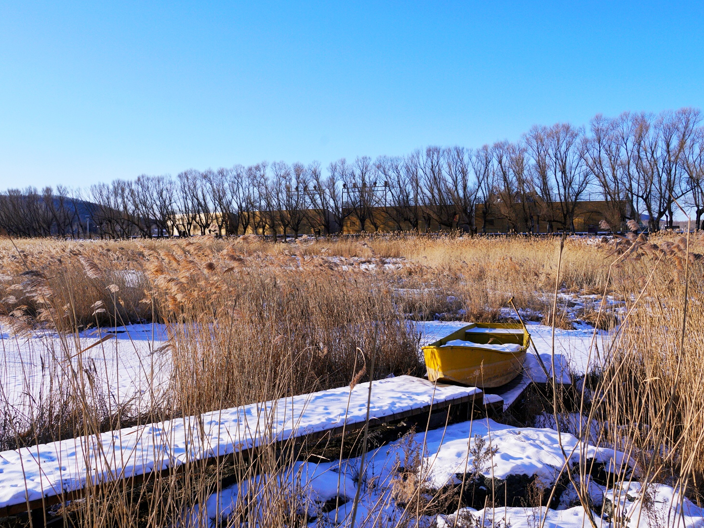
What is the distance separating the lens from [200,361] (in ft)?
11.6

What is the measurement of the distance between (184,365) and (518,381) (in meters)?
3.05

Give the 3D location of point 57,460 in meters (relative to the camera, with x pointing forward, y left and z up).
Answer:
(2.47, 1.52, -1.01)

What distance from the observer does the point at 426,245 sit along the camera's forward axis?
17320 mm

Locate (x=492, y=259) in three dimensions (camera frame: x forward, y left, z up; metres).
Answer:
(12.79, -3.67, 0.09)

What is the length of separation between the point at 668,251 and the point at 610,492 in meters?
2.61

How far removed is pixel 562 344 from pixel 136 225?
168 ft

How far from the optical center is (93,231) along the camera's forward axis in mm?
52768

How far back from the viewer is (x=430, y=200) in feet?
141

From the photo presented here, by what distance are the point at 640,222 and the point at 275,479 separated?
2987 mm

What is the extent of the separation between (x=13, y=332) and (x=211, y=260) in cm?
209

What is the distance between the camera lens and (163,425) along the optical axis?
1952 mm

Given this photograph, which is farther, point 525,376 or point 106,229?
point 106,229

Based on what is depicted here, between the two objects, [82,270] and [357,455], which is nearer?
[357,455]

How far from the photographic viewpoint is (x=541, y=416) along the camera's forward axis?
13.7 ft

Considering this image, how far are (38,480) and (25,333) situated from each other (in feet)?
2.36

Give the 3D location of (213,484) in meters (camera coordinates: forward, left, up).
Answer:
(2.83, 0.82, -1.30)

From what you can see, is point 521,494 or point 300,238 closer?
point 521,494

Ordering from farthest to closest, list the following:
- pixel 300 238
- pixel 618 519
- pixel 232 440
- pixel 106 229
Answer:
pixel 106 229 → pixel 300 238 → pixel 232 440 → pixel 618 519

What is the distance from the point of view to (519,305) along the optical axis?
8.43 meters

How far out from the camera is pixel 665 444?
10.6 ft

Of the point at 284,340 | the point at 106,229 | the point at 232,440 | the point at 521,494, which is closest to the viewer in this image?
the point at 232,440

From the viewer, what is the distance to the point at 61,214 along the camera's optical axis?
47.3 meters
